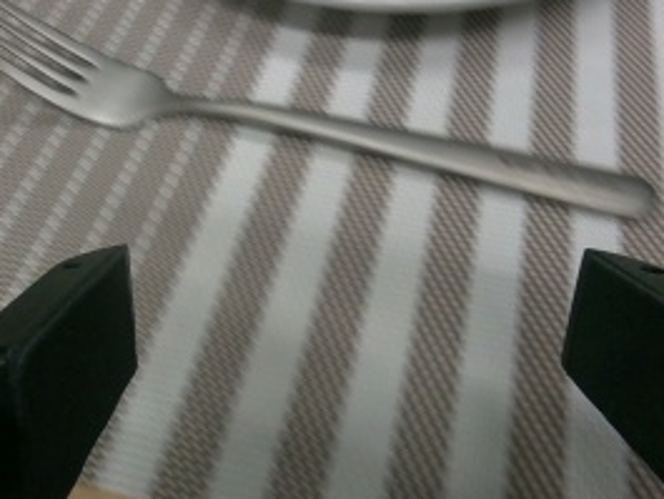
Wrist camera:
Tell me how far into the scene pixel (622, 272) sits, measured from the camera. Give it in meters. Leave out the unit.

0.086

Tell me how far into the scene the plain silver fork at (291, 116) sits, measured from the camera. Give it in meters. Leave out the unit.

0.149

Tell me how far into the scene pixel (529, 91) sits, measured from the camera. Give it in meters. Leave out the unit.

0.160

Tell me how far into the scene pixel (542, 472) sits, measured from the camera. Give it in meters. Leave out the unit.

0.110

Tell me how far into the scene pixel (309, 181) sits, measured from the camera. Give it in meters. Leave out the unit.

0.144

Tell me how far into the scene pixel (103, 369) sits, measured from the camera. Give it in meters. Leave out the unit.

0.082

